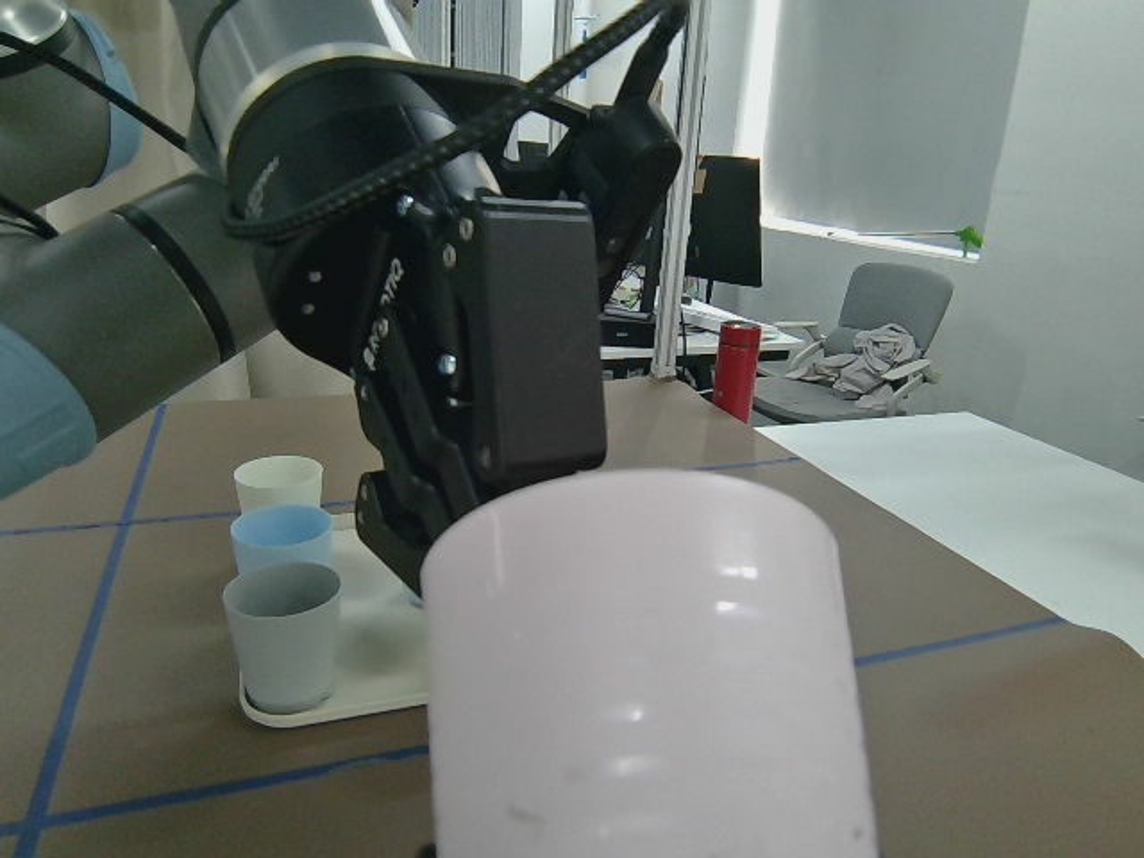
- longest side of the cup @ 304,624: 10.0 centimeters
- distance camera to the cup @ 304,624: 53.9 centimeters
- width (the cup @ 304,624): 6.6 centimeters
